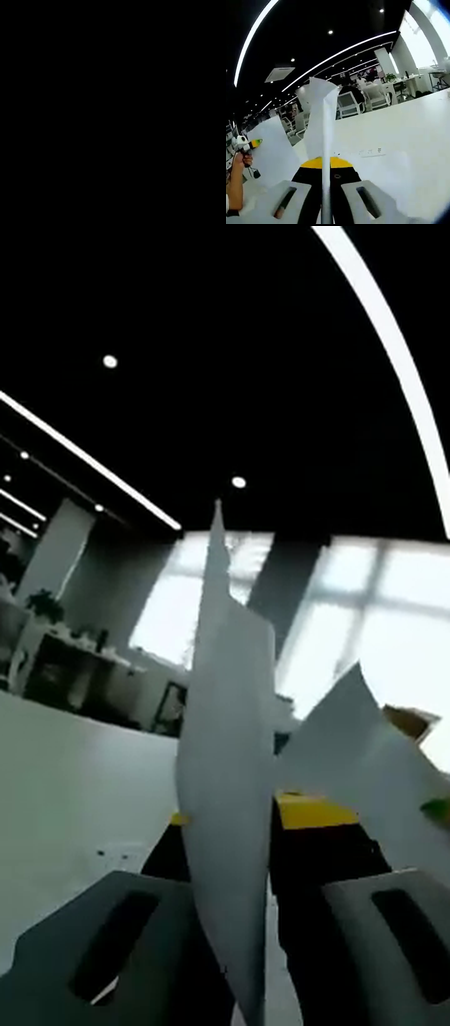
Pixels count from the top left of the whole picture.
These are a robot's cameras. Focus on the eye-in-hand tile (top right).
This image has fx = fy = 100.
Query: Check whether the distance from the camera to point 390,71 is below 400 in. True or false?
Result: true
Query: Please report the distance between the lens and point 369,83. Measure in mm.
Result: 2244 mm or so.
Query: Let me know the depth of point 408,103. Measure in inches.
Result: Estimated at 26.9 in.
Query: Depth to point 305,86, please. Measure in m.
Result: The depth is 5.601 m.
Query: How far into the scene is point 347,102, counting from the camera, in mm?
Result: It's roughly 2162 mm from the lens.
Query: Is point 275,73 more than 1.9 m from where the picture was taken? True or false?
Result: true
